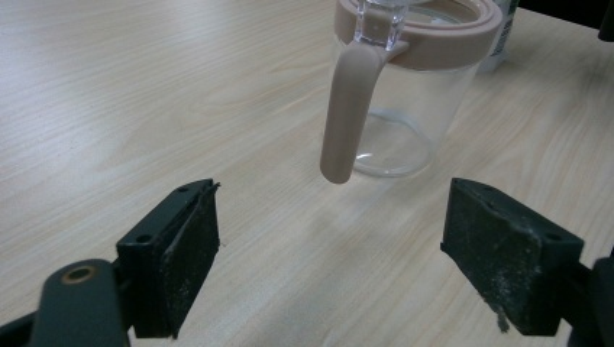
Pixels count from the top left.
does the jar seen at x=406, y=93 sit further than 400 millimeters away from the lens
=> No.
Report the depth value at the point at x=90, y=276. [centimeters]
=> About 6.1 centimeters.
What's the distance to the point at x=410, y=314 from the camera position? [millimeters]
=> About 140 millimeters.
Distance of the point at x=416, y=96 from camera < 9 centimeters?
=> No.
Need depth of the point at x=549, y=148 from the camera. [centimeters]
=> About 22.6 centimeters.
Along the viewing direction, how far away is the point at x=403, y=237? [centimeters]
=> About 16.7 centimeters.
